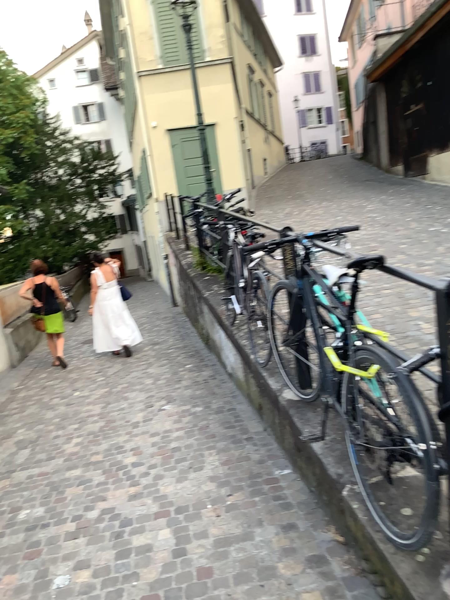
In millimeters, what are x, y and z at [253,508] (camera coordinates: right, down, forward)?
(150, 1156, 2740)

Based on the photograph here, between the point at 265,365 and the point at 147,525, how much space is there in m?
1.27

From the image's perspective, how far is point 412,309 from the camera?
4.32m

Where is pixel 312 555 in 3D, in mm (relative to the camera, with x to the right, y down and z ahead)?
(393, 1177, 2281)

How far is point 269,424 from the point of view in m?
3.87

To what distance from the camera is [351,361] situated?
2.09m

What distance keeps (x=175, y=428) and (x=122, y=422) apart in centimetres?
66

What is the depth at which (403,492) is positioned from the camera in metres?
2.02

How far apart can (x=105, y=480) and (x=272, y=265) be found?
1865mm

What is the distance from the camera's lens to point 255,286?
3422 millimetres

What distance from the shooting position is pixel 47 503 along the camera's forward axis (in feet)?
10.5

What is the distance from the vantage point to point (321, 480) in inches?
94.4

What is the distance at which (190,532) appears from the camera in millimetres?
2611

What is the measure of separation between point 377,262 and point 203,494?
174cm

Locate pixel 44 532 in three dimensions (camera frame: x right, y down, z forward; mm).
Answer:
(-1046, 1348, 2875)

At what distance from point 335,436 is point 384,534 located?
641 millimetres

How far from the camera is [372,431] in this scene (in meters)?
1.95

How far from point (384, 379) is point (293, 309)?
0.69 metres
